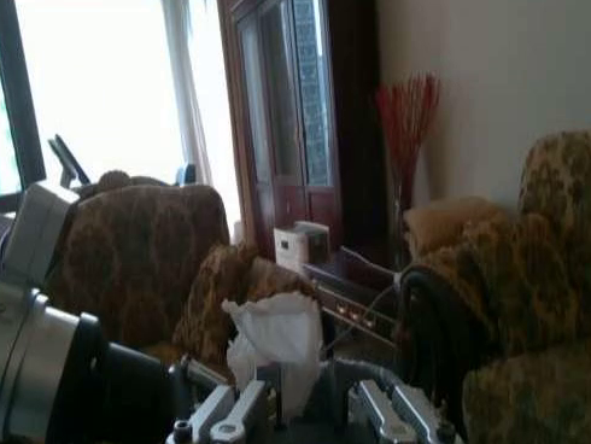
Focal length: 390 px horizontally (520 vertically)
What's the camera depth reading for the spot at (107,303)?
1.71 meters

The spot at (171,274): how much farther than the spot at (473,358)?
0.47 meters

From where this photo was taken, how far away is the spot at (332,214)?
2.80 meters

What's the distance to the spot at (82,284) from the camera position?
1.66 meters

